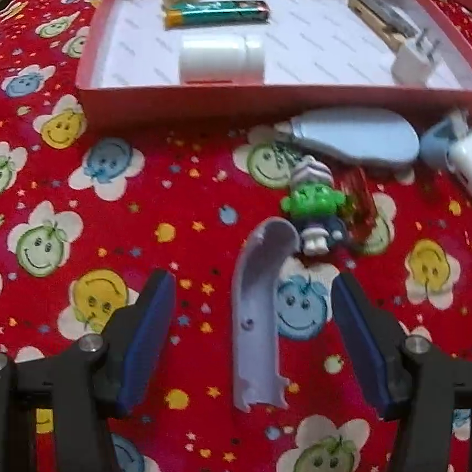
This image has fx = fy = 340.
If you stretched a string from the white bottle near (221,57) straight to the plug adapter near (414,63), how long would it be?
The distance is about 13.7 centimetres.
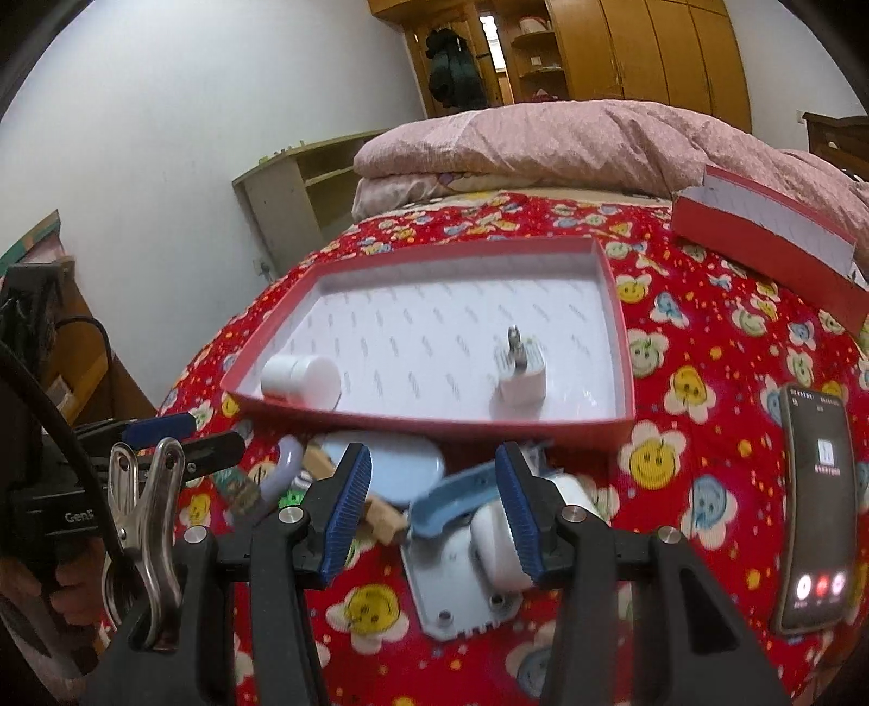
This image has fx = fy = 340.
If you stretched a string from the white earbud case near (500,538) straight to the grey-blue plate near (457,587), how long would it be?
The distance is about 3.3 centimetres.
